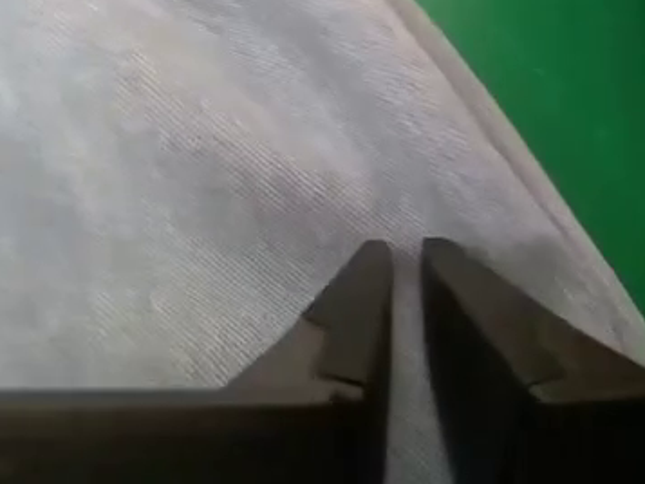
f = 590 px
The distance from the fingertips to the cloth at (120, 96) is 0.073 m.
